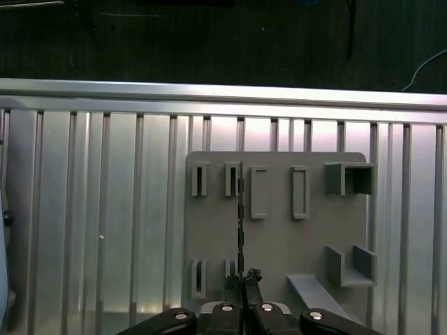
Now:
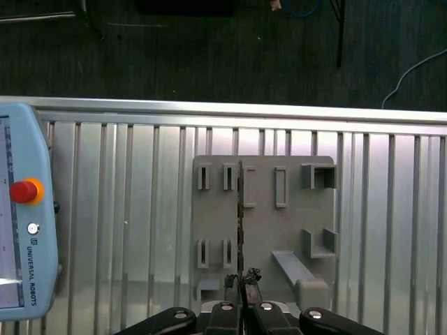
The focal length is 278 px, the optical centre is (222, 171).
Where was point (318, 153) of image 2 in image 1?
[346, 150]
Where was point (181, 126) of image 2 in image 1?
[171, 115]
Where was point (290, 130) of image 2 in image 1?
[310, 120]
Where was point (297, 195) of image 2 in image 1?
[320, 202]
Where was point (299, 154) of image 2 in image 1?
[322, 150]
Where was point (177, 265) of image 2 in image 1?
[165, 292]
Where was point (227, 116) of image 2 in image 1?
[229, 102]
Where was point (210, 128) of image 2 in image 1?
[208, 117]
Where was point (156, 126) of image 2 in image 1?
[139, 115]
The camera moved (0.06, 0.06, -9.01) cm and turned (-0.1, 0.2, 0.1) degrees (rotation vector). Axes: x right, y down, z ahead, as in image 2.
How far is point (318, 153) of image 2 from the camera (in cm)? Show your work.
In image 1: (346, 150)
Lens distortion: small
Corrected for the turn = (346, 150) rotated by (0.1, -0.2, -0.1) degrees = (345, 149)
Parallax in x = 345 - 318 = 27 px
Pixels from centre = 345 - 222 = 123 px
Depth = (focal length × move right - pixels from centre × move ahead) / parallax = (278 × 0.06 - 123 × (-9.01)) / 27 = (16.68 - (-1108.23)) / 27 = 1124.91 / 27 = 41.7 cm
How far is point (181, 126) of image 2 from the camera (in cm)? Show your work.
In image 1: (171, 115)
Lens distortion: small
Corrected for the turn = (171, 115) rotated by (0.1, -0.2, -0.1) degrees = (170, 115)
Parallax in x = 170 - 181 = -11 px
Pixels from centre = 170 - 222 = -52 px
Depth = (focal length × move right - pixels from centre × move ahead) / parallax = (278 × 0.06 - (-52) × (-9.01)) / (-11) = (16.68 - 468.52) / (-11) = -451.84 / (-11) = 41.1 cm
